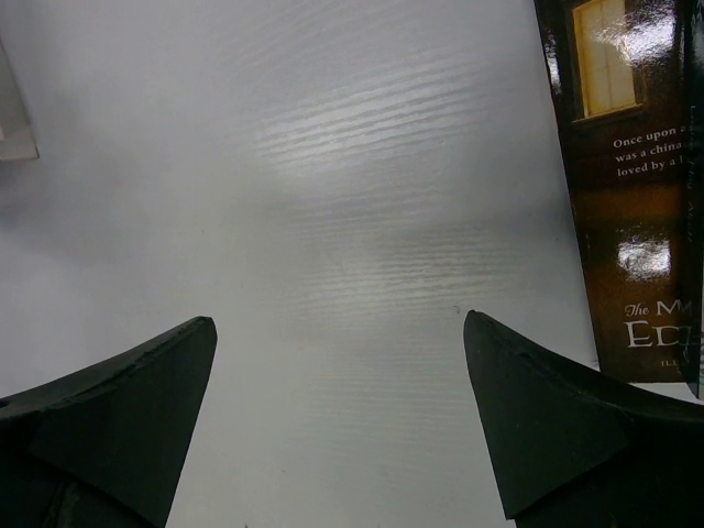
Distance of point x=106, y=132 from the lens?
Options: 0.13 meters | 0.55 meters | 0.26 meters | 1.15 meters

0.26 meters

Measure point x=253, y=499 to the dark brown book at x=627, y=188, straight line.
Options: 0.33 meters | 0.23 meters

0.33 meters

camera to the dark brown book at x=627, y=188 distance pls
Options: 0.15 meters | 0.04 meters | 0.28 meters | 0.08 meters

0.15 meters

